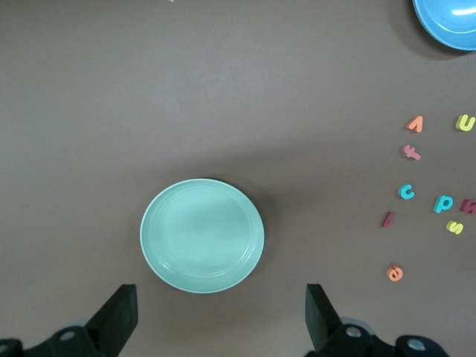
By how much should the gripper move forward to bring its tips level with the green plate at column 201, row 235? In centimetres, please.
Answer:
About 31.2 centimetres
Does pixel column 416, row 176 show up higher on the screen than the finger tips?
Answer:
Yep
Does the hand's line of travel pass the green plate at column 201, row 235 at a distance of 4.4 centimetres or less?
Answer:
Nope
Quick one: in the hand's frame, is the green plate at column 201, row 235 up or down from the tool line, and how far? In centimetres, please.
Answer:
5.5 centimetres down
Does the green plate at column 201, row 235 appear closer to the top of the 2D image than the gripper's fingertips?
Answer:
Yep
